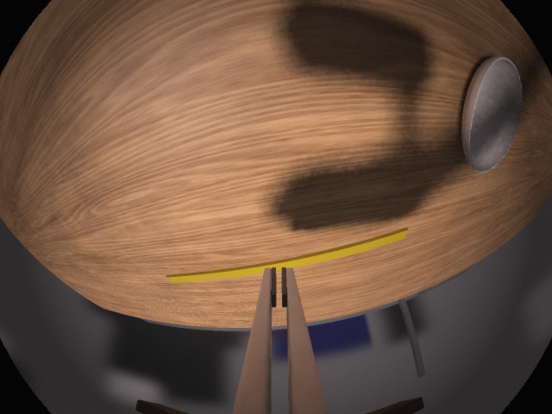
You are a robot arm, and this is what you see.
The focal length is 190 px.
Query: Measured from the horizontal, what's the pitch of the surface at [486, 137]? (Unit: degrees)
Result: ~0°
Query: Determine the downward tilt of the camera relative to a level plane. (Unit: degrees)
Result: ~47°
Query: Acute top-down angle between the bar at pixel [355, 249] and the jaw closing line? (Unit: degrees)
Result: ~15°
